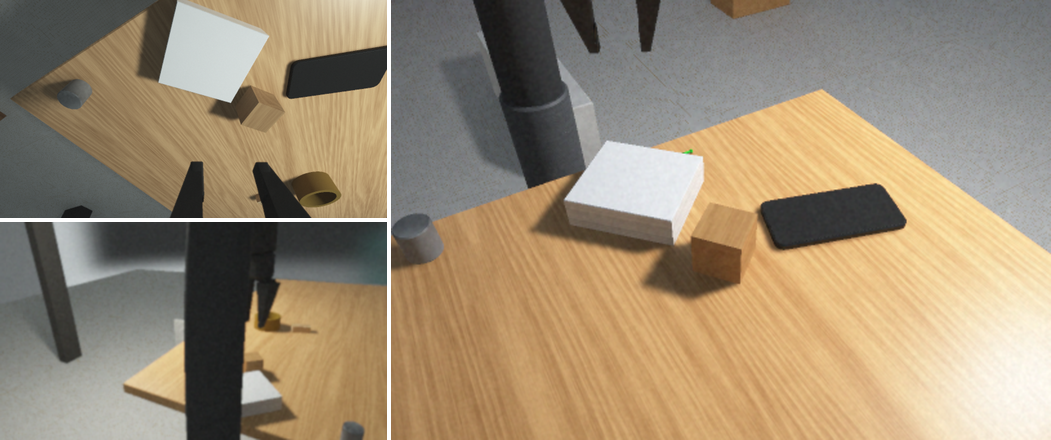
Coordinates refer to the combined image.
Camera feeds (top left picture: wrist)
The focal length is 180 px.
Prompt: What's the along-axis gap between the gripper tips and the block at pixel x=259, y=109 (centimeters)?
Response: 13.6 centimeters.

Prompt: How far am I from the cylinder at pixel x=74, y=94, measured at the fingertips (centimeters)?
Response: 25.2 centimeters.

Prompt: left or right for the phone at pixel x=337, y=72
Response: Right.

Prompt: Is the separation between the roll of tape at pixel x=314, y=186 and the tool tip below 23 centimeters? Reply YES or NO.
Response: NO.

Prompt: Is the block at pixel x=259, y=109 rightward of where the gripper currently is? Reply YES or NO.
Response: YES.

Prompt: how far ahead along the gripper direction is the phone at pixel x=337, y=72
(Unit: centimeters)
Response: 17.7 centimeters.

